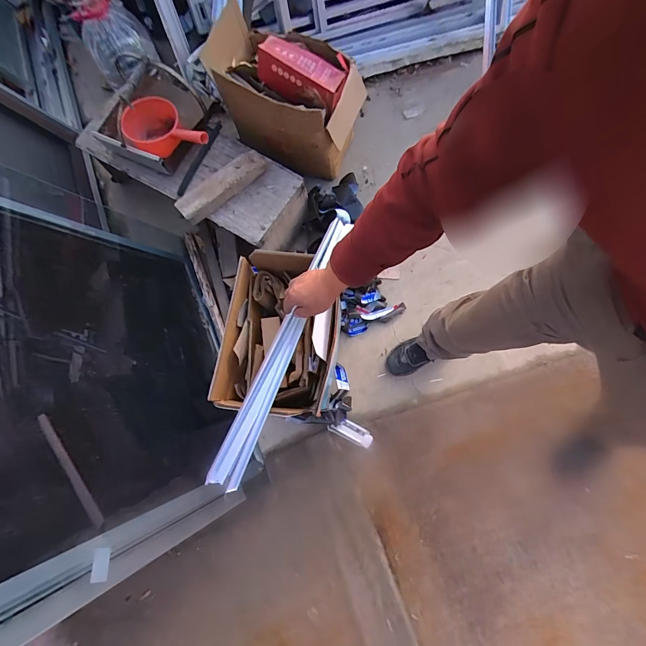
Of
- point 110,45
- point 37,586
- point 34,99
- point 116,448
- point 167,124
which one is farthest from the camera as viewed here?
point 34,99

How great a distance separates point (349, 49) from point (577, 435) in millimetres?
1716

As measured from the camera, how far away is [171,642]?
100.9cm

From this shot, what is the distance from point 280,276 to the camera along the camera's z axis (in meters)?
0.89

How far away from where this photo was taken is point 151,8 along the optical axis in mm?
1511

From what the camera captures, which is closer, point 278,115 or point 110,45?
point 278,115

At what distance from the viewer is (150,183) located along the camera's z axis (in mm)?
1166

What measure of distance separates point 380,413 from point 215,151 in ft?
3.50

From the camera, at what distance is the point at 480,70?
53.55 inches

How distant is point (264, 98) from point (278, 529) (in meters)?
1.30

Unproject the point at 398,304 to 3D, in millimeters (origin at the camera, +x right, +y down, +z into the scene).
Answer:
(273, -66, 1232)

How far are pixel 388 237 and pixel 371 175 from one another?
1.07 meters

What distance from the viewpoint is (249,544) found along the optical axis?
1.06m

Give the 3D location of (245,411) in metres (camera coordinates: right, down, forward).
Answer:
(-0.163, 0.187, 0.717)

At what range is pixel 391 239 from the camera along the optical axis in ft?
1.45

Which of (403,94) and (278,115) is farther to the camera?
(403,94)

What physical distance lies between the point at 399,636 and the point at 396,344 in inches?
34.43

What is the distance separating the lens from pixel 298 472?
3.600ft

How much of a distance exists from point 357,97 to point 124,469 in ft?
4.34

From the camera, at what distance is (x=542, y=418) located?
109.5cm

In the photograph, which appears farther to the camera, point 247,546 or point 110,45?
point 110,45

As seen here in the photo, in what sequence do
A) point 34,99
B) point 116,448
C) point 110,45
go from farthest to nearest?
1. point 34,99
2. point 110,45
3. point 116,448

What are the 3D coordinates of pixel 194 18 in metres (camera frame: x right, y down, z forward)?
(-0.607, -1.437, 1.627)
